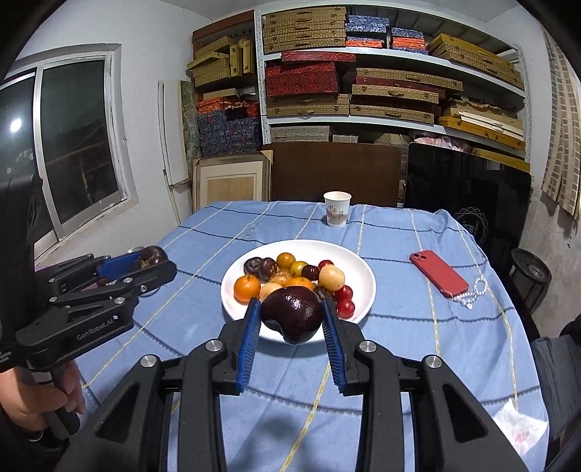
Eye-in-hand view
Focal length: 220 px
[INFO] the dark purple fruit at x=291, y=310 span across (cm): 3.0
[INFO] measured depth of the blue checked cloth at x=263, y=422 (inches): 7.8
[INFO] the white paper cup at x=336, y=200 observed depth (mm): 550
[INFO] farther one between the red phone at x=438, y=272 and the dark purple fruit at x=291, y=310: red phone
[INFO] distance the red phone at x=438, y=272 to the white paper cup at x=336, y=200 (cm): 30.3
